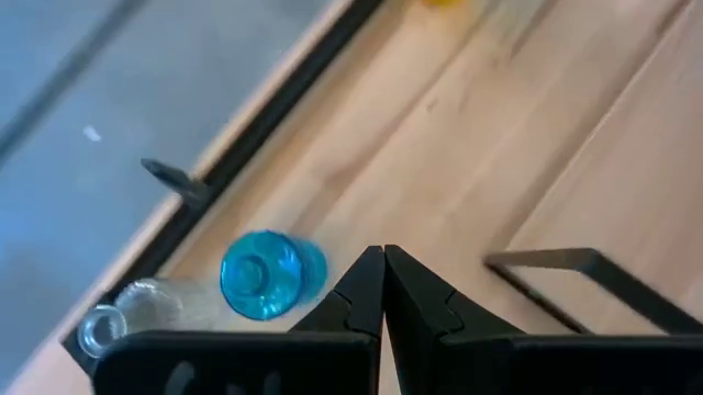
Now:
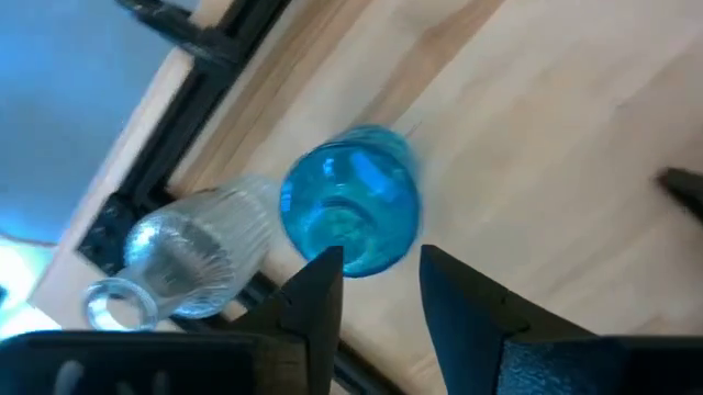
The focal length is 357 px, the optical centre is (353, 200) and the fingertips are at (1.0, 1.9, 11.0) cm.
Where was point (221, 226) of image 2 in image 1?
[183, 292]
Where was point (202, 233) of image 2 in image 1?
[169, 294]
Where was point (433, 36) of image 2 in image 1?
[332, 181]
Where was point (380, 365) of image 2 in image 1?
out of view
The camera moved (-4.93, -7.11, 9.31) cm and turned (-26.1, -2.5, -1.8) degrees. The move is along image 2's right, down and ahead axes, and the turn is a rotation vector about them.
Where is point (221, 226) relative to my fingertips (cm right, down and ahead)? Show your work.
Same point in image 1: (183, 292)
Lens distortion: small
Corrected for the turn = (183, 292) rotated by (26.1, 2.5, 1.8) degrees = (203, 121)
Shift in y = 121 - 226 = -105 px
Pixels from centre = 121 - 200 = -79 px
Depth = (focal length × move down - pixels from centre × move ahead) / shift = (357 × (-7.11) - (-79) × 9.31) / (-105) = (-2538.27 - (-735.49)) / (-105) = -1802.78 / (-105) = 17.2 cm
Right of the camera = (x - centre x) × depth / focal length = (221 - 353) × 17.2 / 357 = -6.4 cm
Down from the camera = (y - centre y) × depth / focal length = (226 - 200) × 17.2 / 357 = 1.3 cm
Offset = (right, down, depth) - fingertips = (-6.4, 1.3, 17.2) - (1.0, 1.9, 11.0) = (-7.4, -0.6, 6.2) cm
Between the fingers? no
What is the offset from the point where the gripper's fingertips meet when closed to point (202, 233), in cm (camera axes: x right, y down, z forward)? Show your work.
Same point in image 1: (169, 294)
Lens distortion: small
Corrected for the turn = (169, 294) rotated by (26.1, 2.5, 1.8) degrees = (190, 123)
Shift in y = 123 - 233 = -110 px
Pixels from centre = 123 - 200 = -77 px
Depth = (focal length × move down - pixels from centre × move ahead) / shift = (357 × (-7.11) - (-77) × 9.31) / (-110) = (-2538.27 - (-716.87)) / (-110) = -1821.4 / (-110) = 16.6 cm
Right of the camera = (x - centre x) × depth / focal length = (202 - 353) × 16.6 / 357 = -7.0 cm
Down from the camera = (y - centre y) × depth / focal length = (233 - 200) × 16.6 / 357 = 1.5 cm
Offset = (right, down, depth) - fingertips = (-7.0, 1.5, 16.6) - (1.0, 1.9, 11.0) = (-8.0, -0.4, 5.6) cm
Between the fingers? no
